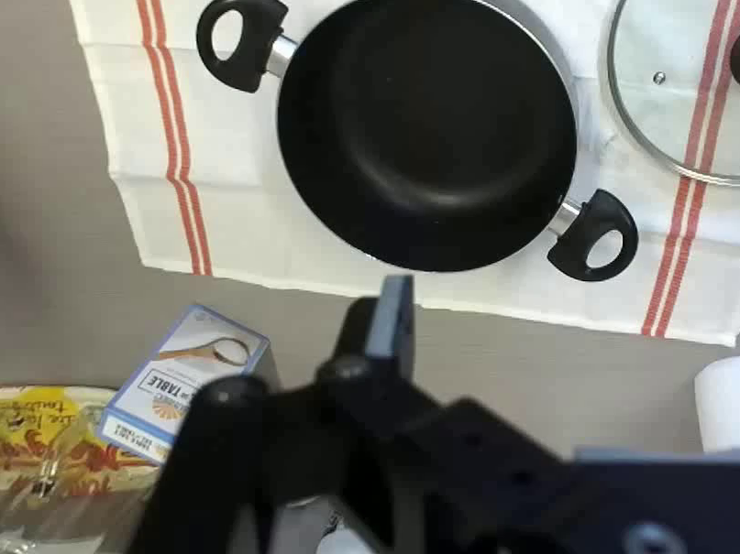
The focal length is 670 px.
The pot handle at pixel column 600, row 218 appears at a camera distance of 55 centimeters.
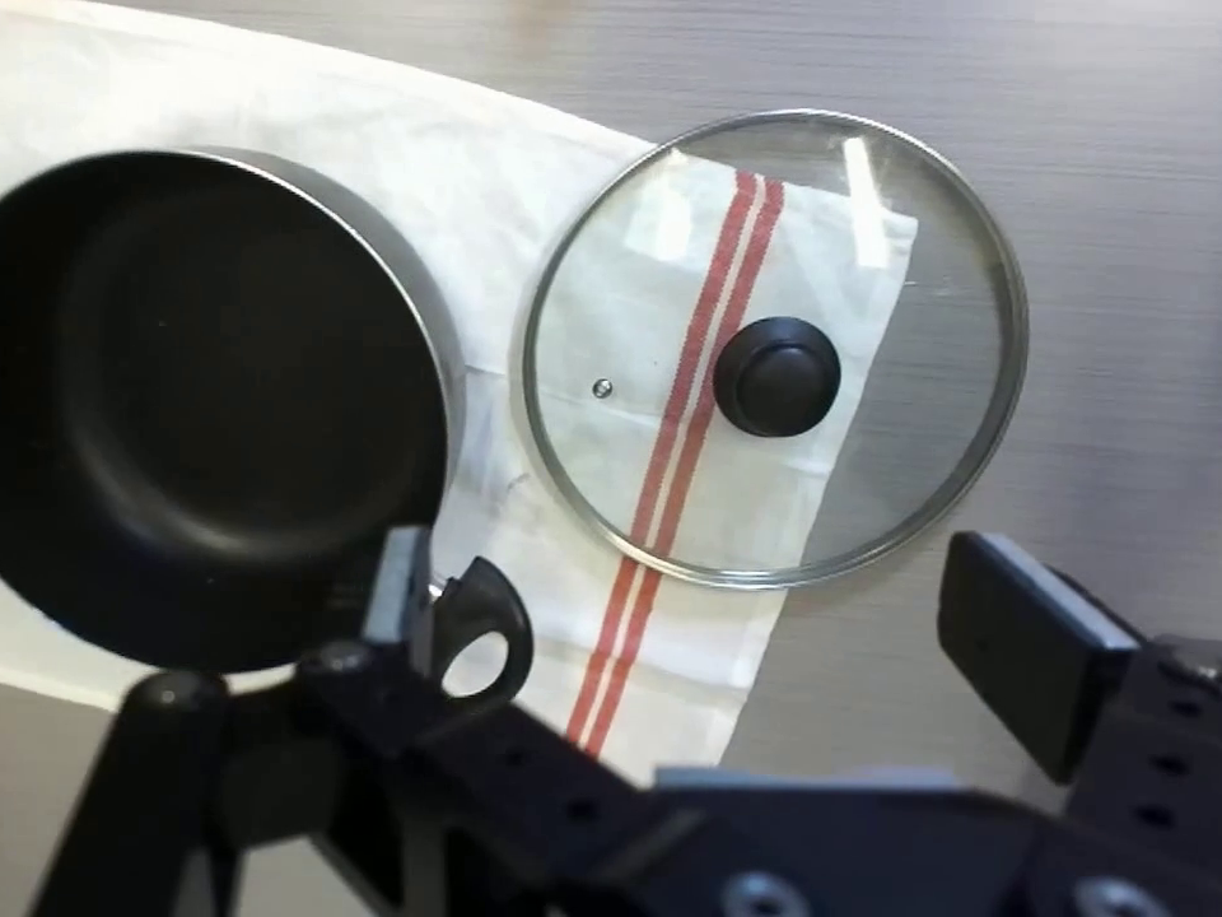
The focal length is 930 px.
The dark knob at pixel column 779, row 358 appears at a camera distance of 43 centimeters.
